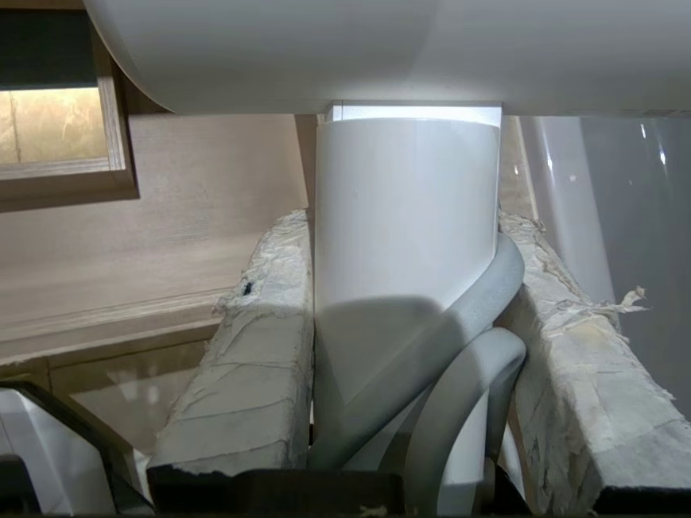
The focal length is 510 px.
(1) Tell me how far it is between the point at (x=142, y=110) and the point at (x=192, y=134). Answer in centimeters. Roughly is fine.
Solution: about 7 cm
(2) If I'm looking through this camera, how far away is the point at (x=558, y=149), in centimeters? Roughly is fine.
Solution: about 53 cm
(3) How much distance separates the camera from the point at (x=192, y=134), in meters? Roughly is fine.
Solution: about 0.75 m
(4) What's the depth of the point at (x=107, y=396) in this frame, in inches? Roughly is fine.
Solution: about 36 in
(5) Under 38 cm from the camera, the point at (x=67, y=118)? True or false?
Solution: false
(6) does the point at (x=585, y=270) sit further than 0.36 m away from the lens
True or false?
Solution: true
